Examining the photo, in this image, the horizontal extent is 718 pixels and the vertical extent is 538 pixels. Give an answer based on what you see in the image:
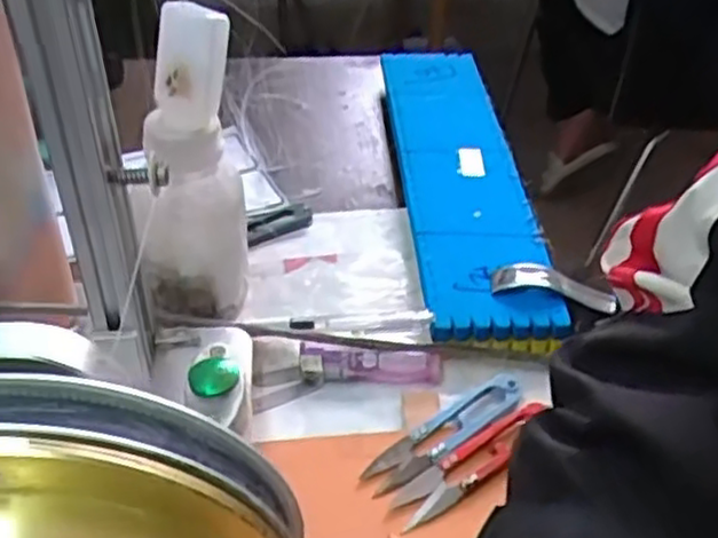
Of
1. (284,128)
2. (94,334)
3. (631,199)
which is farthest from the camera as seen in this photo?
(631,199)

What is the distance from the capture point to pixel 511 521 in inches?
10.37

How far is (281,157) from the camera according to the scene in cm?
60.5

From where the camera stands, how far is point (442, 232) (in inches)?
20.13

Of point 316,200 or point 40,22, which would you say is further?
point 316,200

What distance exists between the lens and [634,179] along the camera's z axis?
1412 millimetres

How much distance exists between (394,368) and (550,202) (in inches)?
49.06

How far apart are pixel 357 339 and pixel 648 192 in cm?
112.4

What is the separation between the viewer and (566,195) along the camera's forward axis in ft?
5.289

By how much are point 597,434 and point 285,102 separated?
456 mm

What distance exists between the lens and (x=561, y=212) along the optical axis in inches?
62.09

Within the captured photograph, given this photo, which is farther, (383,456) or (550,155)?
(550,155)

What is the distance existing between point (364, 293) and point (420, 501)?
155 mm

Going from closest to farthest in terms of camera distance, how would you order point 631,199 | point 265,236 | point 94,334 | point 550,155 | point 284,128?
1. point 94,334
2. point 265,236
3. point 284,128
4. point 631,199
5. point 550,155

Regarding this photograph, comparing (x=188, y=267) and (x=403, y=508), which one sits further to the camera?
(x=188, y=267)

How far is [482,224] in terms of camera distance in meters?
0.524

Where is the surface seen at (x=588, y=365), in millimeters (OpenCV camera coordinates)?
(83, 35, 293)

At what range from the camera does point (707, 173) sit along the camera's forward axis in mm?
286

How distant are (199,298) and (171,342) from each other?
3.3cm

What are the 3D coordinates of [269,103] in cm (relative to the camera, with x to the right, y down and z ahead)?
(-7.1, -13.1, 64.5)

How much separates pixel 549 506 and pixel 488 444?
15.3cm

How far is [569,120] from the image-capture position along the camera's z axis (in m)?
1.636

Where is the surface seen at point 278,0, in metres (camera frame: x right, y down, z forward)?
(-0.181, -0.607, 1.848)
